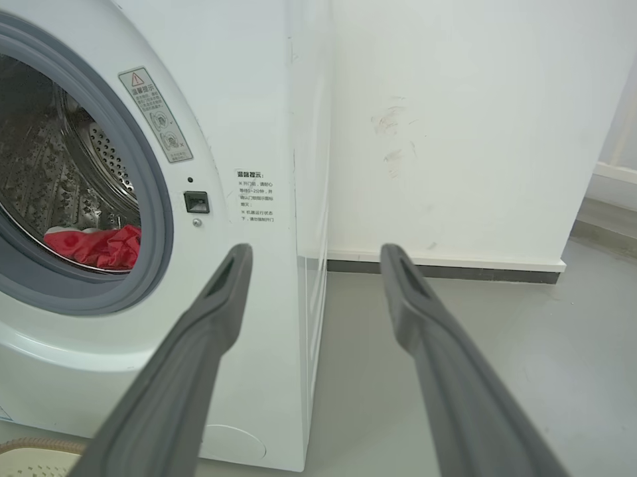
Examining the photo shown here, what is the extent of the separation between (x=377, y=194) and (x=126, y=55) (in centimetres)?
72.0

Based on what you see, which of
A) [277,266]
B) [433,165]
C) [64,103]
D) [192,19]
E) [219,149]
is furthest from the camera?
[433,165]

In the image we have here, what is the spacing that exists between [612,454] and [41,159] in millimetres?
1169

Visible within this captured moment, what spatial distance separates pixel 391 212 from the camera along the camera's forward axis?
92.2cm

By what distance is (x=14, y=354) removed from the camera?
0.447m

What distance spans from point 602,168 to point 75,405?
1740 mm

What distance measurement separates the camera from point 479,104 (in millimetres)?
757

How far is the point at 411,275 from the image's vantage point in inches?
3.89

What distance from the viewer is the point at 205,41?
229 millimetres

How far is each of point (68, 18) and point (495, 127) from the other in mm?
819

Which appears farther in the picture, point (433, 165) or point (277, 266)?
point (433, 165)

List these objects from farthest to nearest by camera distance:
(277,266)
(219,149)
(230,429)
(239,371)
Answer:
(230,429)
(239,371)
(277,266)
(219,149)

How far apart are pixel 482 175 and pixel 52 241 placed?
2.965 feet

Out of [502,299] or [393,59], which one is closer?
[393,59]

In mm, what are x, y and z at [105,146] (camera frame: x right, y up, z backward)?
(-482, 210, -722)

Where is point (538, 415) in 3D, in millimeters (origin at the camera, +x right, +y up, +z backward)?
(412, -332, -612)

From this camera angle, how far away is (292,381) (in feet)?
1.328

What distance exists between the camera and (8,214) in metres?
0.461

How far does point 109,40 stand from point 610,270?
4.422 ft

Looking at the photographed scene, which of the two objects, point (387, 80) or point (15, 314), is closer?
point (15, 314)

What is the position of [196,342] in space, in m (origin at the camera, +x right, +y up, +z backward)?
(-0.028, -0.024, -0.075)

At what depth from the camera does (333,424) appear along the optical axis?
61.2cm

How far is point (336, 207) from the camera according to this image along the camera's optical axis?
0.939 metres
